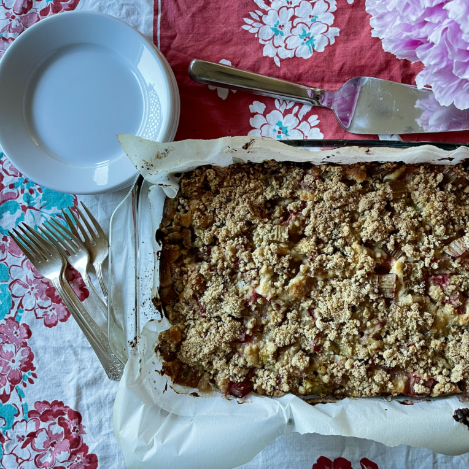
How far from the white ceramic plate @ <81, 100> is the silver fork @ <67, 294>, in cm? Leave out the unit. 17.2
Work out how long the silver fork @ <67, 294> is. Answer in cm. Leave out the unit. 16.1
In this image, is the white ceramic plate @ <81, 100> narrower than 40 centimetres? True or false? True
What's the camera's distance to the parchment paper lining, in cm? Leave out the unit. 47.7
